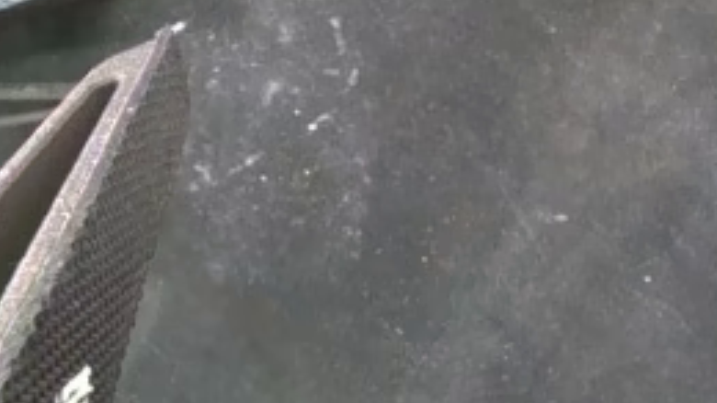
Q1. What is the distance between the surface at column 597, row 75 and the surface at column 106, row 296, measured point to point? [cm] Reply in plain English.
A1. I get 18.2 cm.

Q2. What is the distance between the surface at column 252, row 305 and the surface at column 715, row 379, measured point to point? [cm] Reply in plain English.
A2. I get 14.3 cm.

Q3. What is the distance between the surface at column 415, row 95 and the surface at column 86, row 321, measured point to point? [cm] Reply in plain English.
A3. I get 18.1 cm.

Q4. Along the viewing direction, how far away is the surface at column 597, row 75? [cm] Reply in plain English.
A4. Looks like 25.4 cm.

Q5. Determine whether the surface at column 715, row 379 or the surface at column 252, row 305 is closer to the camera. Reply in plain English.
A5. The surface at column 715, row 379 is closer.

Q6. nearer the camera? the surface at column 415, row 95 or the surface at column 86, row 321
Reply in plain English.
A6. The surface at column 86, row 321, it seems.

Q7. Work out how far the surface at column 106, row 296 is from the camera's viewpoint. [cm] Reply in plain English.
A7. Close to 10.7 cm.

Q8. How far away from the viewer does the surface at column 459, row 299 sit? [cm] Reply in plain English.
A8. It's 27.5 cm away.

